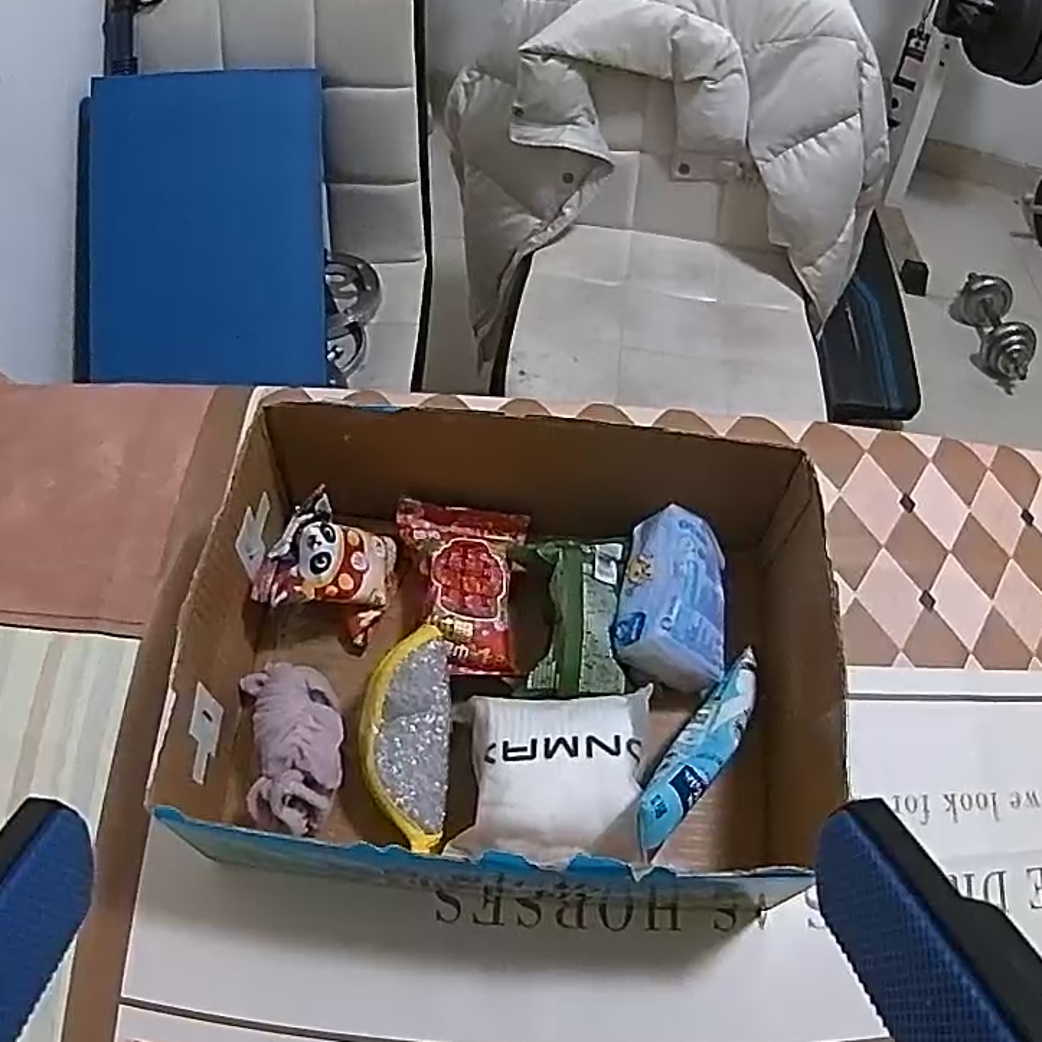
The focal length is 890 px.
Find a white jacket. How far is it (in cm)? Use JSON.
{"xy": [695, 146], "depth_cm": 111.3}
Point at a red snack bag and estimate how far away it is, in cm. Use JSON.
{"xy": [470, 578], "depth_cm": 53.5}
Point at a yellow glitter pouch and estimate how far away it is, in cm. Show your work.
Location: (410, 744)
Opposite edges: (355, 733), (450, 740)
Apparent size = √((450 − 355)² + (740 − 733)²) = 95 px
Real size ≈ 5.2 cm
Distance = focal length × real size ÷ apparent size = 890 × 5.2 ÷ 95 = 48.7 cm
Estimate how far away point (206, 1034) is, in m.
0.426
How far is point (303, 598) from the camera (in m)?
0.514
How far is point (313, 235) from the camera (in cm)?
101.0
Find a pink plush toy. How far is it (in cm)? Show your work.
Location: (294, 740)
Opposite edges: (254, 749), (343, 745)
Apparent size = √((343 − 254)² + (749 − 745)²) = 89 px
Real size ≈ 5.0 cm
Distance = focal length × real size ÷ apparent size = 890 × 5.0 ÷ 89 = 50.0 cm
